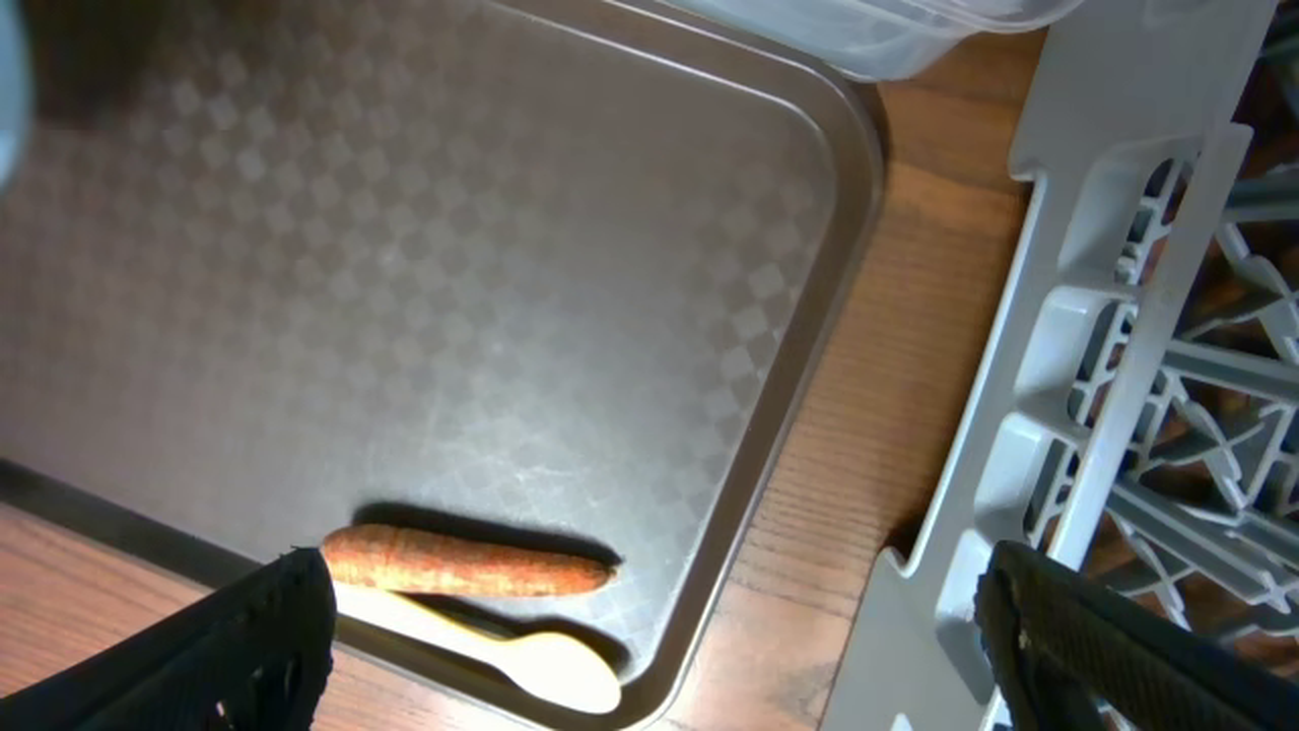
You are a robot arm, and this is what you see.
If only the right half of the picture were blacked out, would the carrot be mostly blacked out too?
no

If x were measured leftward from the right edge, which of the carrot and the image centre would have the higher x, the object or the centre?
the object

